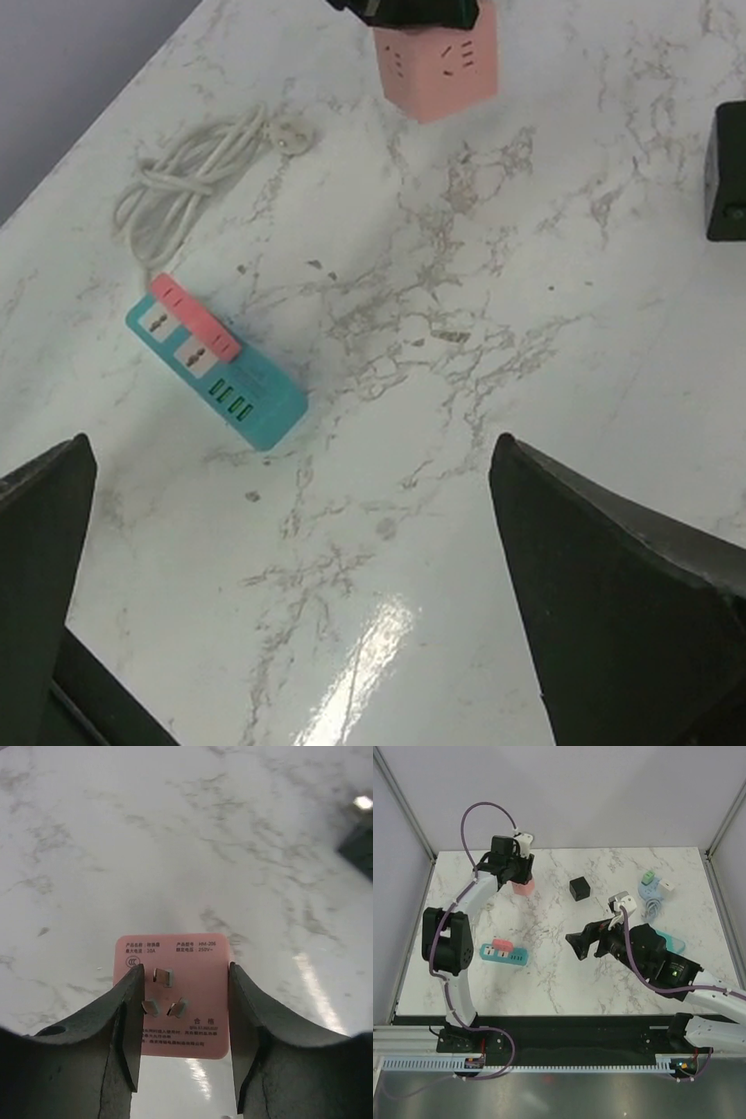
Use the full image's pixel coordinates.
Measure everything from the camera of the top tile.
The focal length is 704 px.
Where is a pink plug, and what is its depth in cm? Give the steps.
Position in the image: (438, 67)
Endpoints: (380, 81), (498, 49)
Apparent size = √((498 − 380)² + (81 − 49)²) = 122 px
Physical size ≈ 7.6 cm
Depth = focal length × physical size ÷ apparent size = 704 × 7.6 ÷ 122 = 43.9 cm
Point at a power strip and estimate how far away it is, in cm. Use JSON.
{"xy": [213, 363], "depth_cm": 48.4}
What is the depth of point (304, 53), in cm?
66.7
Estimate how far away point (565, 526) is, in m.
0.107
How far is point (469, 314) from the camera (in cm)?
46.9
